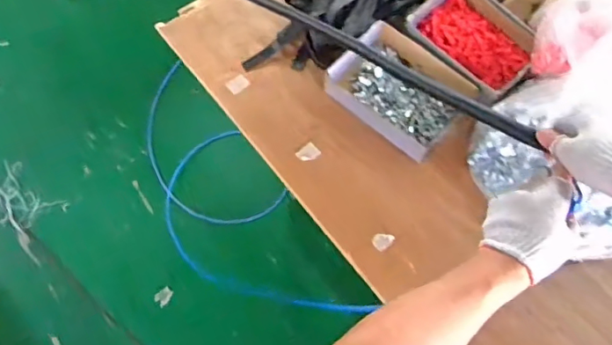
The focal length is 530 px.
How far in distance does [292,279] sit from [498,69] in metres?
0.947

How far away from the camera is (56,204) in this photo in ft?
5.547

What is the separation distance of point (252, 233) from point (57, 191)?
0.638 metres

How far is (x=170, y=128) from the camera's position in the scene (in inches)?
70.53

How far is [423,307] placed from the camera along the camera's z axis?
1.740 feet

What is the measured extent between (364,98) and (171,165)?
96.5cm

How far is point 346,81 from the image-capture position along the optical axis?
3.329 ft

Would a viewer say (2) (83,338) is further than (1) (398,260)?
Yes

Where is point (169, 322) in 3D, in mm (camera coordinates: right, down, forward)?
(-397, 435, 1551)

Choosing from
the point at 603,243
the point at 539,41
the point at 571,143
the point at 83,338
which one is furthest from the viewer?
the point at 83,338

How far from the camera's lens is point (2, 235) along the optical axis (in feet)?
5.343

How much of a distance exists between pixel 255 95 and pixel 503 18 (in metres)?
0.521

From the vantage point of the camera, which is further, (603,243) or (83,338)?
(83,338)

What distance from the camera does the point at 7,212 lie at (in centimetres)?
165.6

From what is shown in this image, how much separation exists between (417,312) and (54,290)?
135.8cm

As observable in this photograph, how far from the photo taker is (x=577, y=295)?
861 millimetres

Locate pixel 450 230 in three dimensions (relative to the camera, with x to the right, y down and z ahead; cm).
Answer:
(25.3, 10.1, 91.9)

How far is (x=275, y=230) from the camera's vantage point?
1.669 meters

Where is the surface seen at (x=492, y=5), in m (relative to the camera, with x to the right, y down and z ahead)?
(0.379, -0.338, 1.060)

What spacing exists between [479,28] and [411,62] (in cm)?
15.9

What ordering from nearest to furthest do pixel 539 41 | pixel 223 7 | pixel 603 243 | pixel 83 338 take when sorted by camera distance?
pixel 603 243 → pixel 539 41 → pixel 223 7 → pixel 83 338

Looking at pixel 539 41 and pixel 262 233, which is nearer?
pixel 539 41

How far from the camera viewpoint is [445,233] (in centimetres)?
91.9
